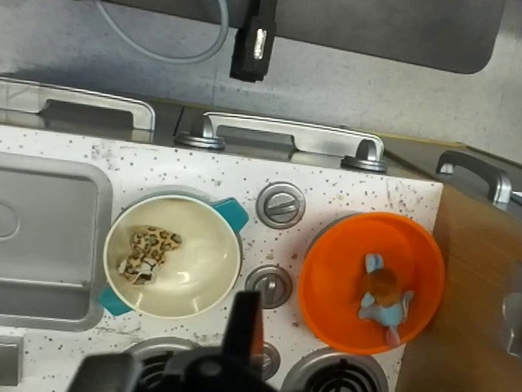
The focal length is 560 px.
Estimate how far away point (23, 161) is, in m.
0.535
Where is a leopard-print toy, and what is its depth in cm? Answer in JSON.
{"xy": [149, 255], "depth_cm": 54.0}
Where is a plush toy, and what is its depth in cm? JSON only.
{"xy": [384, 296], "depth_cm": 60.7}
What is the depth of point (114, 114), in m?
0.647
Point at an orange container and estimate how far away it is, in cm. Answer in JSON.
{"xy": [325, 289], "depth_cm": 61.2}
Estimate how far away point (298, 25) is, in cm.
39.1
